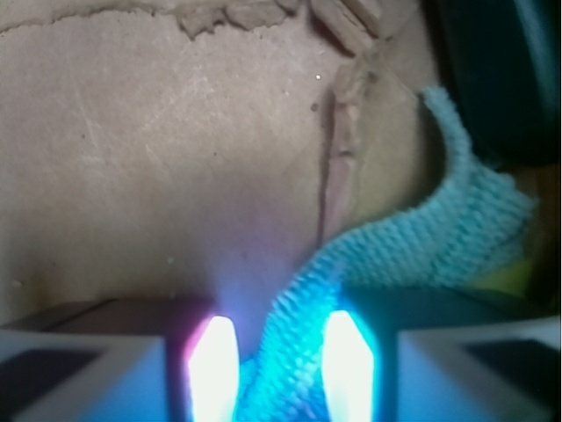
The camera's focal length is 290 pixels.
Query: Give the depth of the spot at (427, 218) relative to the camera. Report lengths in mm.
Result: 62mm
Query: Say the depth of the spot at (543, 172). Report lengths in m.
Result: 0.062m
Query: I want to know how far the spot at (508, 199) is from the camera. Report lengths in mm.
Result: 60mm
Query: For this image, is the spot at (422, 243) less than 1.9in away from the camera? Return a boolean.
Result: False
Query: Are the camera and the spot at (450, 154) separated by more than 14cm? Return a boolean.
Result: False
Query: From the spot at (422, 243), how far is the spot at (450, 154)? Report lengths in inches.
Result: 0.8in
